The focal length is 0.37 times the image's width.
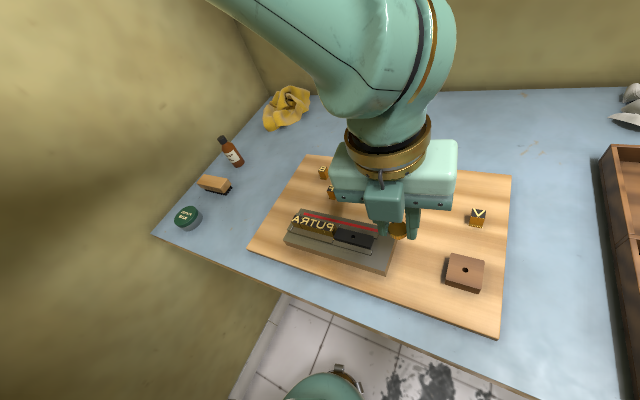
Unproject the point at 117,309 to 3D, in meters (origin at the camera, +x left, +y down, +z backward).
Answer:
(0.466, 0.252, -0.589)

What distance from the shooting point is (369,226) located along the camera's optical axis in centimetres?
40.9

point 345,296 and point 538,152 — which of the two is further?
point 538,152

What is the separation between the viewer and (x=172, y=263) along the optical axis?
2.255 ft

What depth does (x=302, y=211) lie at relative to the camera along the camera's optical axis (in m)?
0.47

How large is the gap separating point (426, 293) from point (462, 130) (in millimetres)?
356

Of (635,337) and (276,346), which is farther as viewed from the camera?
(276,346)

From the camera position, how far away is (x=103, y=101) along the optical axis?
50.3 centimetres

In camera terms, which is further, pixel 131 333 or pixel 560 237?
pixel 131 333

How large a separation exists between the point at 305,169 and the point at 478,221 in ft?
1.13

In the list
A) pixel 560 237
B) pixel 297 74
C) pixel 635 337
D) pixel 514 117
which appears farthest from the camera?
pixel 297 74

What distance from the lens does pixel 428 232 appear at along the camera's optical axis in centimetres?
39.6

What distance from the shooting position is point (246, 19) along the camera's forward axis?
18.1 centimetres

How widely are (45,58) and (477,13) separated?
0.77 meters

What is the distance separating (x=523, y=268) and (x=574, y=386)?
0.13m

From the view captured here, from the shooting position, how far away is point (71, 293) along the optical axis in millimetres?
511

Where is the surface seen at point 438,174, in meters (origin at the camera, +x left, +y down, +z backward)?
(-0.095, -0.020, -0.204)

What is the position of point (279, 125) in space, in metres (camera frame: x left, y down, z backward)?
(0.113, -0.208, -0.714)

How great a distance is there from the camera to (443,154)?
0.702 ft

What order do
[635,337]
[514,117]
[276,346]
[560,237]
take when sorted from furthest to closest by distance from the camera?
[276,346], [514,117], [560,237], [635,337]

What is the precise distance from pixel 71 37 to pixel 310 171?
0.48 metres

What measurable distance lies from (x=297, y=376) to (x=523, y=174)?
42.11 inches

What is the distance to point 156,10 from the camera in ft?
1.82
